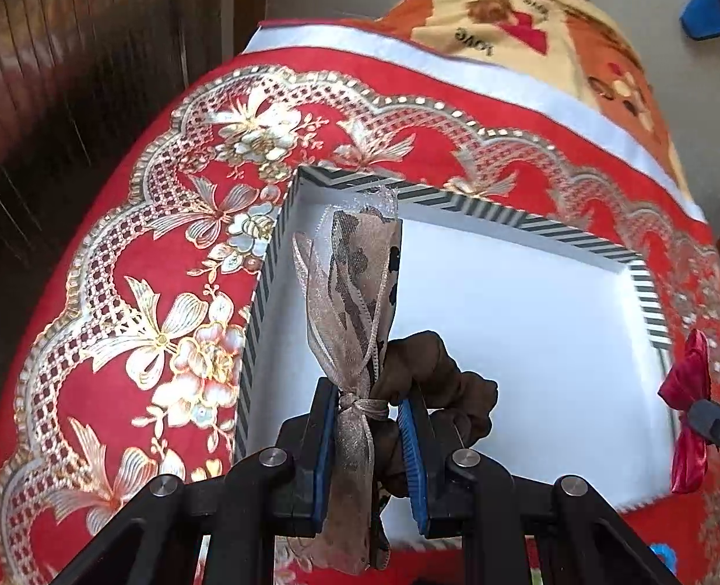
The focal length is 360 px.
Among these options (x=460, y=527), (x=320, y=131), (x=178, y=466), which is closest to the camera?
(x=460, y=527)

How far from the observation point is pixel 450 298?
0.244 metres

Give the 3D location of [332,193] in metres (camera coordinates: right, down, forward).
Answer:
(-0.020, -0.072, 0.254)

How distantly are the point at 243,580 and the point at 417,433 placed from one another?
58 mm

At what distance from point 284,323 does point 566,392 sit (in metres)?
0.203

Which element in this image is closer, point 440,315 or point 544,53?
point 440,315

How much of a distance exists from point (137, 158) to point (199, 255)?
5.33 inches

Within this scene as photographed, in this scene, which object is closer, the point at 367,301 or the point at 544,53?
the point at 367,301

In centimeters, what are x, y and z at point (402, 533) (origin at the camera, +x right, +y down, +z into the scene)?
(2.3, 13.0, 16.2)

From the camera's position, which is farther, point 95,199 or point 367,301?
point 95,199

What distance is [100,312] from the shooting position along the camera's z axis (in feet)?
0.635

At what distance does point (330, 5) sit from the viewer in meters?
0.529

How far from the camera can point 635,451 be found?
20.8cm

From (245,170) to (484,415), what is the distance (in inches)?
9.94

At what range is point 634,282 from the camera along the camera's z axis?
0.276 m

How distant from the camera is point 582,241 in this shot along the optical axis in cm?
27.3

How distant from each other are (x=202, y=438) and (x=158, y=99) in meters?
0.508

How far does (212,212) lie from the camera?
248 mm

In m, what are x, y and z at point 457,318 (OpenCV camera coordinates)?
(0.066, 0.017, 0.237)

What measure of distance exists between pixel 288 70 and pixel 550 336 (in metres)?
0.342

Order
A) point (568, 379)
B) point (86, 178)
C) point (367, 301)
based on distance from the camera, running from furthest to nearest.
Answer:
point (86, 178) → point (568, 379) → point (367, 301)

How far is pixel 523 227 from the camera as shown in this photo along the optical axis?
268 mm

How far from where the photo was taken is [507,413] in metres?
0.208
